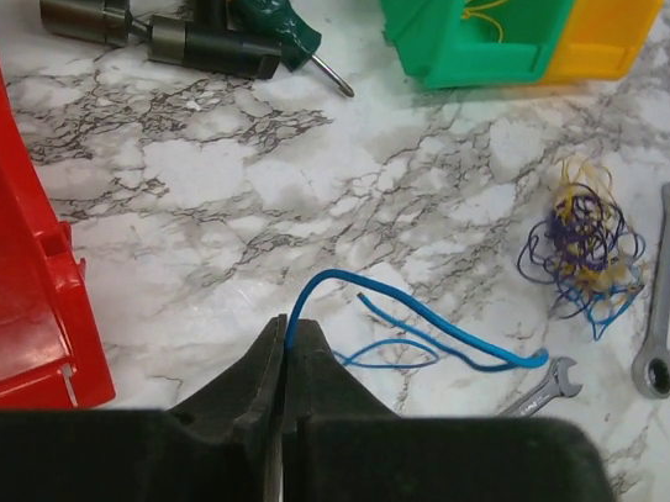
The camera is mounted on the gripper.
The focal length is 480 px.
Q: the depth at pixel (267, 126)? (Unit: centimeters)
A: The camera is 30.3 cm from pixel (267, 126).
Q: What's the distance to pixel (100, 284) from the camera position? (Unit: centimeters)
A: Approximately 23.3 cm.
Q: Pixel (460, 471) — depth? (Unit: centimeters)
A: The depth is 3.0 cm.
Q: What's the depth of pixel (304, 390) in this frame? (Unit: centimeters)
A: About 8.6 cm.
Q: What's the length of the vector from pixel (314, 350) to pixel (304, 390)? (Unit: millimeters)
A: Around 23 mm, point to point.
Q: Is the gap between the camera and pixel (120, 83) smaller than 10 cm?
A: no
